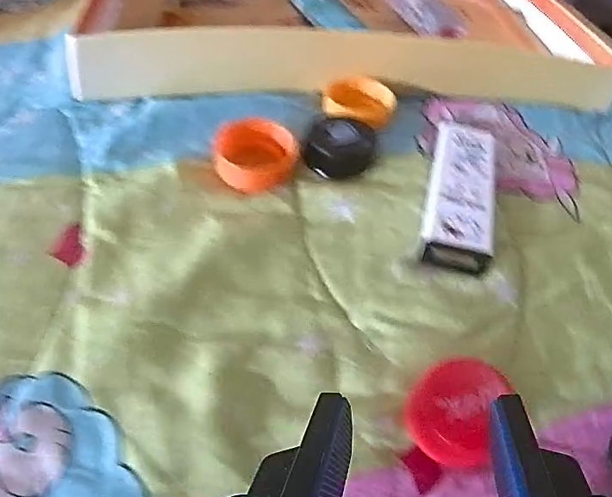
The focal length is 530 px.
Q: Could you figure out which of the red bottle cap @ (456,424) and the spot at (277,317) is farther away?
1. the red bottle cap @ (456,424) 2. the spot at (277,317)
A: 2
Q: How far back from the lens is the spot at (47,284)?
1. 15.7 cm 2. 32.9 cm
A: 1
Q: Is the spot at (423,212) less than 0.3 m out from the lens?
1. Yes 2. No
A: 1
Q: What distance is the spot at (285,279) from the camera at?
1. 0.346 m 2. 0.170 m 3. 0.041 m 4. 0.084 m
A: 2
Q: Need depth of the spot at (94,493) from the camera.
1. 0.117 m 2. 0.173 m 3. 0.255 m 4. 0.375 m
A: 1
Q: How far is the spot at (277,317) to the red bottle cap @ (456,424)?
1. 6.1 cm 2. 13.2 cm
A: 1
